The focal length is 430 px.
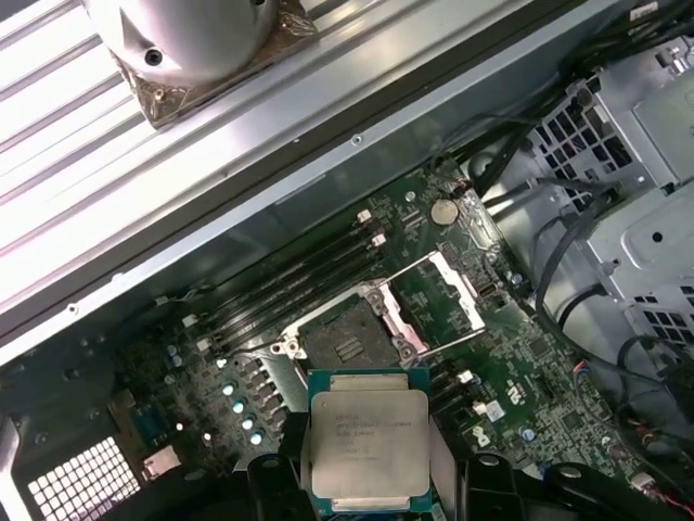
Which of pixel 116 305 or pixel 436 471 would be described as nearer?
pixel 436 471

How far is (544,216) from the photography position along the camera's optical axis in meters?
0.34

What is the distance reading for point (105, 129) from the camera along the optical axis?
0.36m

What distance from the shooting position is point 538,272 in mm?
335

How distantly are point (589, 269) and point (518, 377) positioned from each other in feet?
0.34

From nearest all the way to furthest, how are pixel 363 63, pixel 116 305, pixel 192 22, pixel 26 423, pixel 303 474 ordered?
pixel 303 474 < pixel 26 423 < pixel 116 305 < pixel 192 22 < pixel 363 63

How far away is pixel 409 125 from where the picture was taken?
0.614 feet

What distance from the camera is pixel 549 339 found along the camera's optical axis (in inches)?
12.59

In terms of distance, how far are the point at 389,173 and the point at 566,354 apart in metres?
0.19

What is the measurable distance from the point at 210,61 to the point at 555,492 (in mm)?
345

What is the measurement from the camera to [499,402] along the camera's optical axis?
31.7cm

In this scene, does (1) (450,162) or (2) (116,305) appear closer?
(2) (116,305)

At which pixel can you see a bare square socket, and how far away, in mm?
[345,338], 319 mm

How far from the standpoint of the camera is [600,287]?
1.076 ft

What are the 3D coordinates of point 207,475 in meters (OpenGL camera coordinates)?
(-0.034, -0.052, -0.106)

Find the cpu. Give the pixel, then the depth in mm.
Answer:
(367,449), 153 mm

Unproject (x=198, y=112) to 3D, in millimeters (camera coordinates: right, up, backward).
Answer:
(-122, 129, -360)

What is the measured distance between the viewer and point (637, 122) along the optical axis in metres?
0.25

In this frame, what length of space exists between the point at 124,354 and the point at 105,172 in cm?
15.4
